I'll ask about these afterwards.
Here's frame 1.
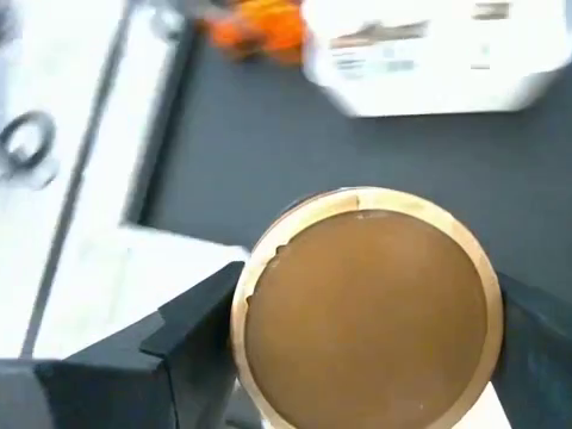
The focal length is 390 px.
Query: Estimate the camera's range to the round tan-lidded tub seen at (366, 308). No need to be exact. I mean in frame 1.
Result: 3 inches.
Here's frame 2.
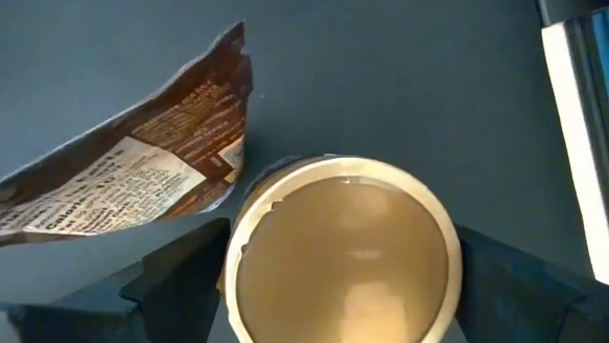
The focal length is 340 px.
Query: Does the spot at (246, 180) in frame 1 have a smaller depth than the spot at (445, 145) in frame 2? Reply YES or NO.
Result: NO.
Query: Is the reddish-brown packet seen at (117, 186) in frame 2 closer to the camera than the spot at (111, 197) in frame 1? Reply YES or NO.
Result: YES.
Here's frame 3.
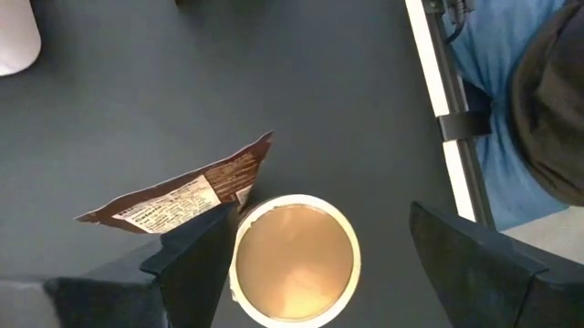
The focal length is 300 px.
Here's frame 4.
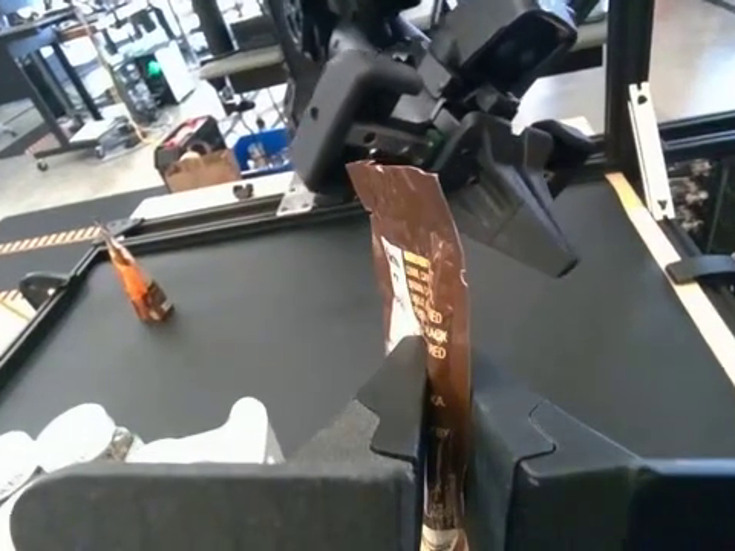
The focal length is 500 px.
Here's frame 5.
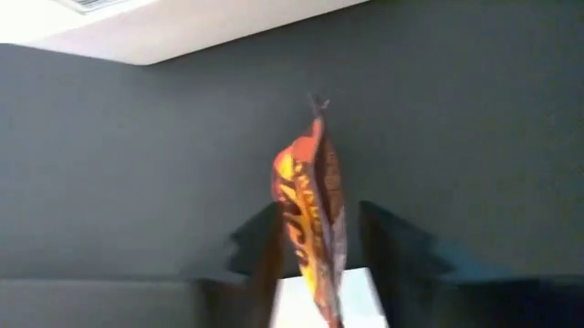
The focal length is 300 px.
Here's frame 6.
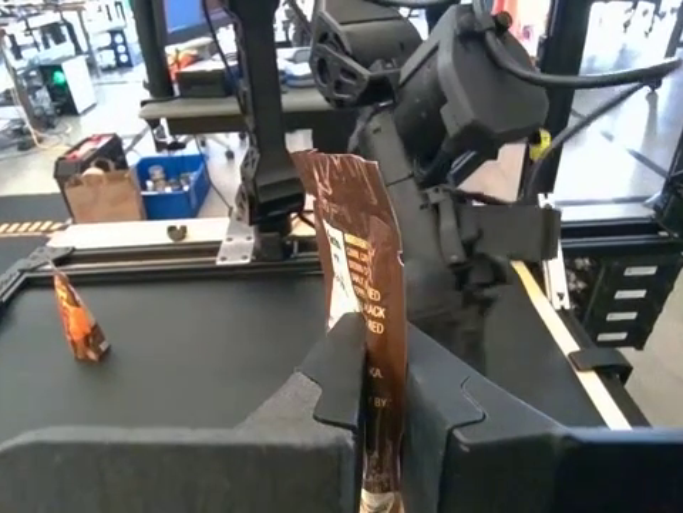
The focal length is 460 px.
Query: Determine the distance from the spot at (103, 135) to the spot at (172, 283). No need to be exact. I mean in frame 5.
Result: 7 inches.
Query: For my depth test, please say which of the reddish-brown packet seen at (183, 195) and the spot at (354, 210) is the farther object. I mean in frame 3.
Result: The spot at (354, 210).
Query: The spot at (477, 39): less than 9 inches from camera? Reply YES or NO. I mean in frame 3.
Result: NO.
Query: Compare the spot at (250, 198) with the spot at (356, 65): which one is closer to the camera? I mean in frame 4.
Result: The spot at (356, 65).
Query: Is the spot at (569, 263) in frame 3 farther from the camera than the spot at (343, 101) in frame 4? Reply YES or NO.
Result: NO.
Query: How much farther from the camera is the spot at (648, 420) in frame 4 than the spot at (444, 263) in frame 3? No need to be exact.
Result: 10 inches.
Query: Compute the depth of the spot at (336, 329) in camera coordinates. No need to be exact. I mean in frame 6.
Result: 4 inches.
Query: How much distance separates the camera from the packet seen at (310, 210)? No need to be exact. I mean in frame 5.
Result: 4 inches.
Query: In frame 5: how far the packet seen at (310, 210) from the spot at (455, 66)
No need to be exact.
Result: 6 inches.
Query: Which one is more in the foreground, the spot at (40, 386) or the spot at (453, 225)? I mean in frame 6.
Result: The spot at (453, 225).
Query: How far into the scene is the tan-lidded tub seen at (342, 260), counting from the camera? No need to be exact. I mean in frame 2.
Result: 3 inches.
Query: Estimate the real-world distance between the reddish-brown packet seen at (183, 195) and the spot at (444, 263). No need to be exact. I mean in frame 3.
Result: 4 inches.
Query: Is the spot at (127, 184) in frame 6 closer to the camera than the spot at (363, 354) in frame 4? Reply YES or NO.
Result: NO.
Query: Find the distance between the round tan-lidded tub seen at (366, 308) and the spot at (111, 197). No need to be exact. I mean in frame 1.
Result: 19 inches.
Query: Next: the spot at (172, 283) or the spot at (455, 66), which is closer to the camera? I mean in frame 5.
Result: The spot at (172, 283).
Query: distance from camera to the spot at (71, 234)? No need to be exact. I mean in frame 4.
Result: 118 inches.
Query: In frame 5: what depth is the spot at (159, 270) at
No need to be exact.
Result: 8 inches.
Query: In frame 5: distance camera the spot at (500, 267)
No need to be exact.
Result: 8 inches.
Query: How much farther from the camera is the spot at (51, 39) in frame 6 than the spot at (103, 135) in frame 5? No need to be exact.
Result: 169 inches.
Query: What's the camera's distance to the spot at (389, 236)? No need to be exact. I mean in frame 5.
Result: 3 inches.
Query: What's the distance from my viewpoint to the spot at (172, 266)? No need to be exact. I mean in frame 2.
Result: 3 inches.
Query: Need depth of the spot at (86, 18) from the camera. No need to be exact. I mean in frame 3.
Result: 9 inches.
